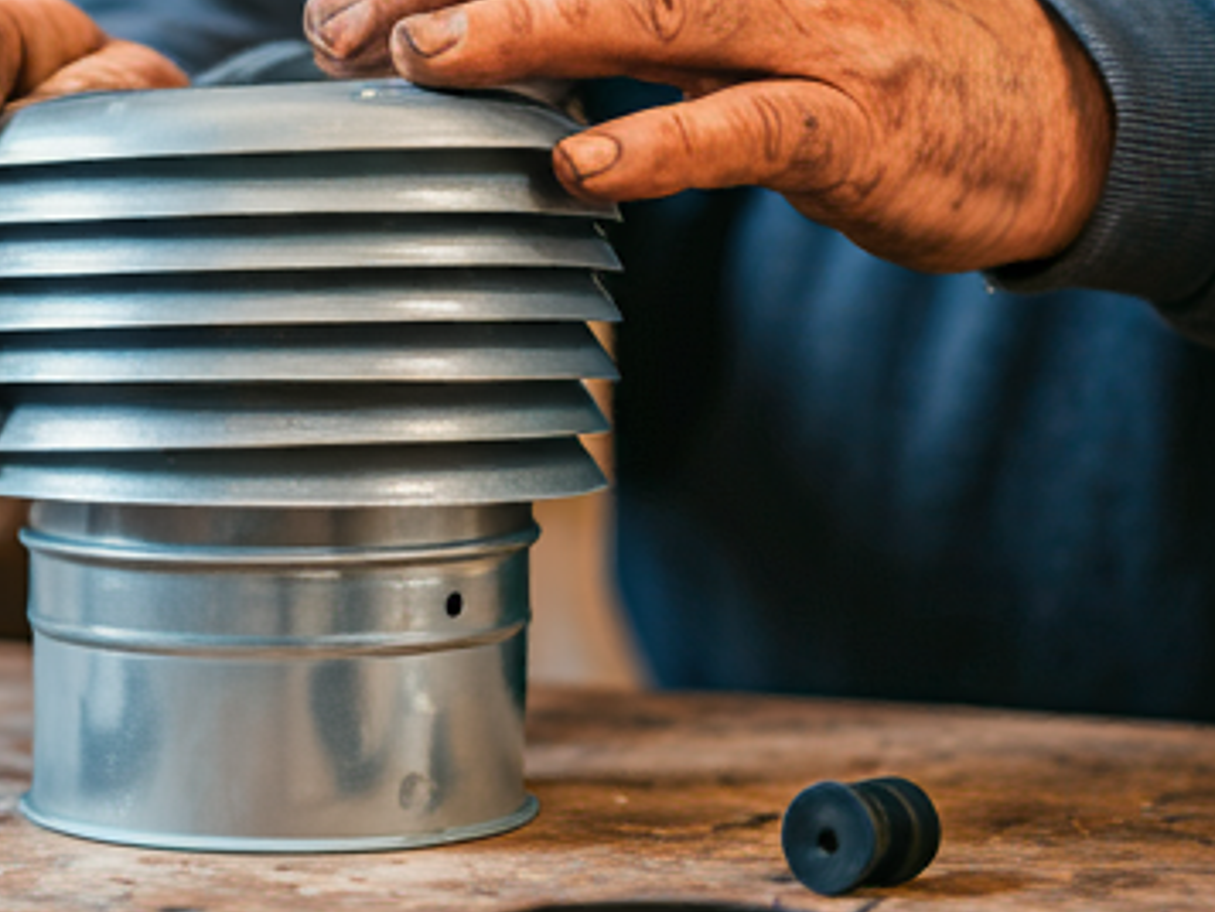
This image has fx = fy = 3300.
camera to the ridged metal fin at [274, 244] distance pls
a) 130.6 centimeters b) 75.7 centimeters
b
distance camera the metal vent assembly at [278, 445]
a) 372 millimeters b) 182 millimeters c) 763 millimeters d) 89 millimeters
c
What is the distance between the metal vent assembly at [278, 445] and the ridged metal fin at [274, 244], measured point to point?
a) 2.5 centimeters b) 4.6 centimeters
b
